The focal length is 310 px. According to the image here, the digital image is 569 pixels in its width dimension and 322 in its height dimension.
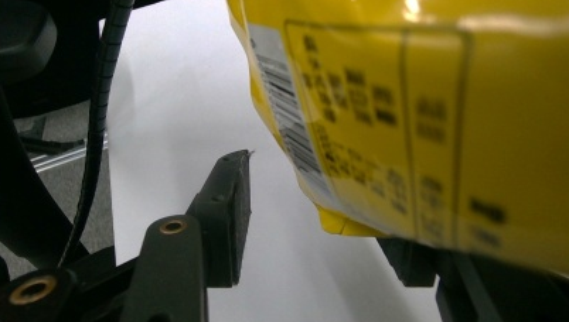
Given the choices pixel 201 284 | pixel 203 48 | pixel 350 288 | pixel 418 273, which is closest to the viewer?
pixel 201 284

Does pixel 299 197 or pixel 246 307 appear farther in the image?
pixel 299 197

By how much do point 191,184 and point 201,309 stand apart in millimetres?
144

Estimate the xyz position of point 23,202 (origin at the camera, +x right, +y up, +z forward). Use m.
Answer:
(-0.243, -0.039, 0.283)

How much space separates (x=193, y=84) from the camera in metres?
0.25

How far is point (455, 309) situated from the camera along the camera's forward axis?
6.6 cm

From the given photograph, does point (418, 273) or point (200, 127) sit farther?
point (200, 127)

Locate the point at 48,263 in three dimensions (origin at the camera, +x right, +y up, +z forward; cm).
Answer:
(-25.7, -11.2, 33.3)

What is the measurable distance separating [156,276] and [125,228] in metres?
0.14

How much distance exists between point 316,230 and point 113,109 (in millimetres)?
185

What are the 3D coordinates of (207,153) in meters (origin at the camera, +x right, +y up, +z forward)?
(-0.050, 0.005, 0.201)

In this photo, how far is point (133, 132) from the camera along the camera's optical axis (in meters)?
0.22

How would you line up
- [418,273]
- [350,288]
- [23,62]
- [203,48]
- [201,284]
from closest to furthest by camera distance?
1. [201,284]
2. [418,273]
3. [350,288]
4. [23,62]
5. [203,48]

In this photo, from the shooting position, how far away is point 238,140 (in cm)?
20.5

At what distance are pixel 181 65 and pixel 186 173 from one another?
0.12 meters

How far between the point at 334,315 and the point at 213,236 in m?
0.09

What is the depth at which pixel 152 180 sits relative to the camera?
7.59 inches

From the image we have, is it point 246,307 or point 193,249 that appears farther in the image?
point 246,307

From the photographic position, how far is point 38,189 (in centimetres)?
29.2

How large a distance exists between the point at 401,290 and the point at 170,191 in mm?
137

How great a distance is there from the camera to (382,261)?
14.7 centimetres

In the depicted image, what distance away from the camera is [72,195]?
39.06 inches

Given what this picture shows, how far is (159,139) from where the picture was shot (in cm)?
21.3
